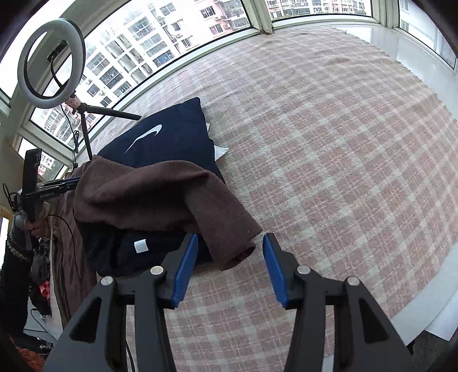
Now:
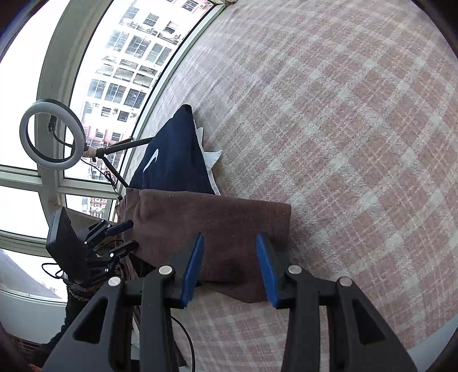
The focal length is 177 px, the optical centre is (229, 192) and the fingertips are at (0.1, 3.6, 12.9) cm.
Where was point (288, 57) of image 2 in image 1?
[306, 101]
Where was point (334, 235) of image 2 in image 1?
[319, 232]
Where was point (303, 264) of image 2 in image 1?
[293, 253]
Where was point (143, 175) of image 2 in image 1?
[132, 145]
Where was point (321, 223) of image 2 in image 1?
[310, 221]
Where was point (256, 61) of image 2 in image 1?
[277, 91]
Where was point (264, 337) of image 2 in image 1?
[242, 328]
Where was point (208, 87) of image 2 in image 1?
[223, 93]
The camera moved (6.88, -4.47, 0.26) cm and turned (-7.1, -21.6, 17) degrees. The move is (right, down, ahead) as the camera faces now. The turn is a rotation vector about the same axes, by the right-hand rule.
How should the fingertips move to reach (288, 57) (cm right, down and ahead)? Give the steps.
In image 1: (306, 101)
Lens distortion: noticeable, but triangulation still works here
Without the rotation = (306, 101) rotated by (7.1, 21.6, -17) degrees = (369, 3)
Disparity in x = 369 - 288 = 81 px
Pixels from centre = 369 - 229 = 140 px
Depth = (focal length * move right - pixels from centre * move ahead) / disparity = (177 * 6.88 - 140 * 0.26) / 81 = (1217.76 - 36.4) / 81 = 1181.36 / 81 = 14.6 cm
Right of the camera ≈ 6.5 cm
Down from the camera ≈ -15.0 cm
From the fingertips = (right, down, depth) - fingertips = (6.5, -15.0, 14.6) - (0.1, 3.6, 12.9) = (6.4, -18.6, 1.7) cm
Would the fingertips close on that exact spot? no
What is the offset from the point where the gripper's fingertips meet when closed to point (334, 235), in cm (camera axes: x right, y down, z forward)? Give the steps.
In image 1: (319, 232)
Lens distortion: noticeable, but triangulation still works here
Without the rotation = (319, 232) rotated by (7.1, 21.6, -17) degrees = (435, 170)
Disparity in x = 435 - 334 = 101 px
Pixels from centre = 435 - 229 = 206 px
Depth = (focal length * move right - pixels from centre * move ahead) / disparity = (177 * 6.88 - 206 * 0.26) / 101 = (1217.76 - 53.56) / 101 = 1164.2 / 101 = 11.5 cm
Right of the camera ≈ 7.9 cm
Down from the camera ≈ 3.3 cm
From the fingertips = (right, down, depth) - fingertips = (7.9, 3.3, 11.5) - (0.1, 3.6, 12.9) = (7.8, -0.3, -1.4) cm
Would the fingertips close on that exact spot? no
